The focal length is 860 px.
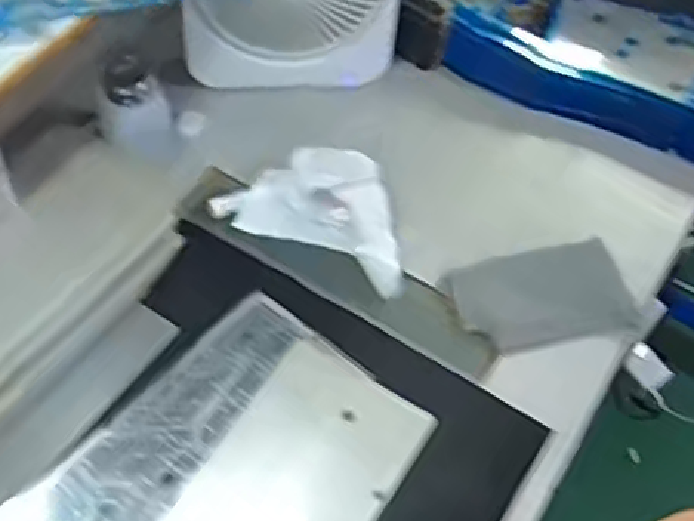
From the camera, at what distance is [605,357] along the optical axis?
690mm

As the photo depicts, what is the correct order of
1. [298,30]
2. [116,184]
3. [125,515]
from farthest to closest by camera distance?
[298,30] → [116,184] → [125,515]

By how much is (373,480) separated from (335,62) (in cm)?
40.4

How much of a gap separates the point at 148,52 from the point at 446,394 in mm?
422

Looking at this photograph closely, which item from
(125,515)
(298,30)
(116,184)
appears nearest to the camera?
(125,515)

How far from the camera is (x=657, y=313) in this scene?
1.167m

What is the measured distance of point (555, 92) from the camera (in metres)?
0.865

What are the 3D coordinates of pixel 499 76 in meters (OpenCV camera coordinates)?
(0.152, -0.184, 0.872)

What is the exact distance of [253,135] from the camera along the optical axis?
84.5 centimetres

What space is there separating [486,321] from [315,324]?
139 mm

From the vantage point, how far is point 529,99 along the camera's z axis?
0.877 m

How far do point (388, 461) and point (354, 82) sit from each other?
1.251ft

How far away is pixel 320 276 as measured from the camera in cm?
72.3

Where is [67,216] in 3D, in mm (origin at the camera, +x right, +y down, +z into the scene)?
(-213, -33, 647)

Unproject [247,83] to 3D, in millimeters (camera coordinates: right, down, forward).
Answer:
(-97, -171, 833)

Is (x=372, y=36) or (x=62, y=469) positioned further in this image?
(x=372, y=36)

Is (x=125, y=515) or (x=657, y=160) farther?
(x=657, y=160)

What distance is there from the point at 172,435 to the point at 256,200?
0.748 feet

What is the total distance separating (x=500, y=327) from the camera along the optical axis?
70.3 cm

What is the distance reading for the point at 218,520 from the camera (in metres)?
0.589

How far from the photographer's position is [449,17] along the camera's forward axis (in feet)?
2.829

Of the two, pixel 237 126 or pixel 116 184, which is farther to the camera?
pixel 237 126

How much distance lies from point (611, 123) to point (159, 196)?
1.523ft
